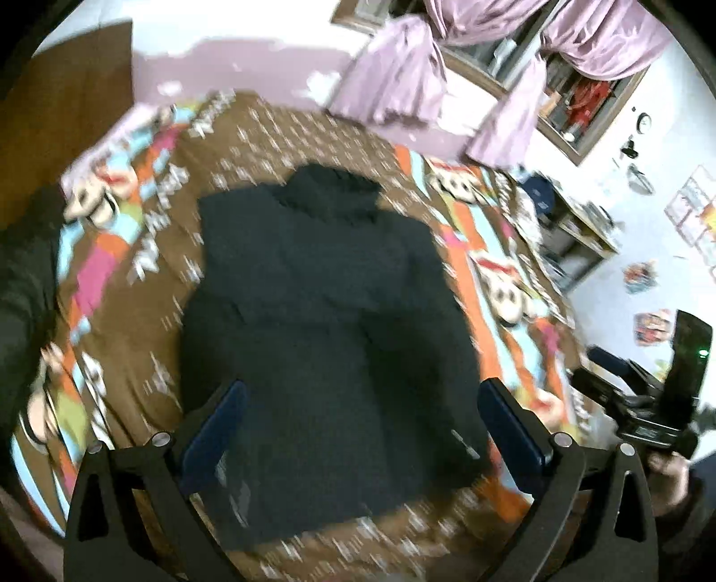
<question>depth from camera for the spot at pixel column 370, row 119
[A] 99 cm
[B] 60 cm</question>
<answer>A</answer>
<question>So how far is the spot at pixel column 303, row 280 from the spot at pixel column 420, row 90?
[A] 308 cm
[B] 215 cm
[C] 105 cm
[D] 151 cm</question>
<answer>C</answer>
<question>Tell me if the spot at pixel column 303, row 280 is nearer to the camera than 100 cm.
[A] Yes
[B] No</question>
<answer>A</answer>
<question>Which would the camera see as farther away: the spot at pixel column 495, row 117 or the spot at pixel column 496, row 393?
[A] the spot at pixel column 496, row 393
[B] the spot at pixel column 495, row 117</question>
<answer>B</answer>
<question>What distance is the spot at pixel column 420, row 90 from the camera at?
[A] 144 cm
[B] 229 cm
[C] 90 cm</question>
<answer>C</answer>
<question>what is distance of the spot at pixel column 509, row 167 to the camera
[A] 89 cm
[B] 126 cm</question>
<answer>B</answer>
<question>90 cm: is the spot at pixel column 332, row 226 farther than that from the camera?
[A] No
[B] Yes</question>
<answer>A</answer>
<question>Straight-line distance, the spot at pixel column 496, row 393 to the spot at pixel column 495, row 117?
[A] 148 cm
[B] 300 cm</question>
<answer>A</answer>
